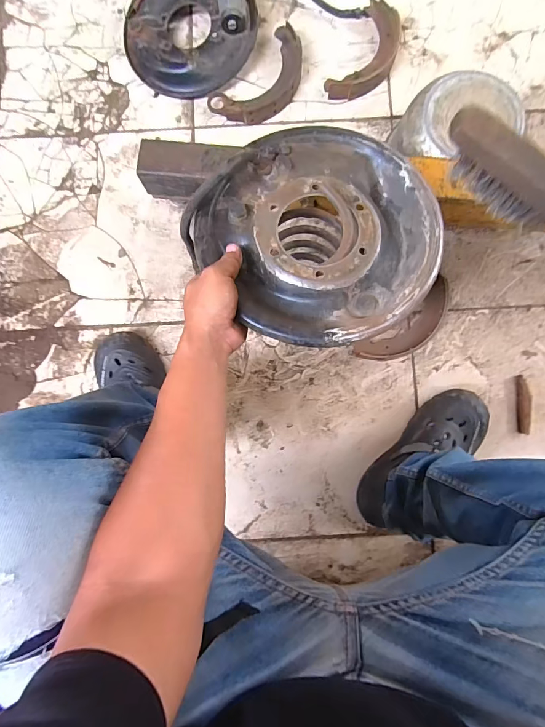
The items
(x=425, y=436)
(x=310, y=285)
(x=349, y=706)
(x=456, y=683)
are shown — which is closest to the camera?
(x=349, y=706)

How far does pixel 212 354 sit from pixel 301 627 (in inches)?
9.97

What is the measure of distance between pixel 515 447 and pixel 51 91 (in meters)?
1.146

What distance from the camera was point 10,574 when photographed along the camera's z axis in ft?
0.765

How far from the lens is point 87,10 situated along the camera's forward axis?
0.781 meters

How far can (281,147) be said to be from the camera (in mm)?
447

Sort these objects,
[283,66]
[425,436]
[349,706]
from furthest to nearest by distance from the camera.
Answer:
[283,66] > [425,436] > [349,706]

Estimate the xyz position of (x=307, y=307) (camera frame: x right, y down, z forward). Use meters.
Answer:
(0.038, -0.062, 0.418)

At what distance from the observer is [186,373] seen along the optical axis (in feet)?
1.125

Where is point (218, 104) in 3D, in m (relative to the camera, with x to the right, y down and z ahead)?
(-0.106, -0.513, 0.748)

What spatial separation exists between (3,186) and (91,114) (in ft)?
0.752

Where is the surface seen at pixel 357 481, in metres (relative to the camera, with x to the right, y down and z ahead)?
(0.155, 0.215, 0.690)

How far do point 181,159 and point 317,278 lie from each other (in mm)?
343

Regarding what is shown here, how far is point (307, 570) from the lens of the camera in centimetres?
67.0

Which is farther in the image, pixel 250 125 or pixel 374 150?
pixel 250 125

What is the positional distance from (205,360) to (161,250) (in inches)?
18.56

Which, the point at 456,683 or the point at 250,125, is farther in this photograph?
the point at 250,125

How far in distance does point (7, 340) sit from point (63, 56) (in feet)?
1.949

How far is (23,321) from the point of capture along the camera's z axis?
735mm

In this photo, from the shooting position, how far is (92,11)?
780 millimetres

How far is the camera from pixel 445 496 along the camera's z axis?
50.1 cm

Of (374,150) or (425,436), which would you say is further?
(425,436)

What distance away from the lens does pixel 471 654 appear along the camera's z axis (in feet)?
0.991
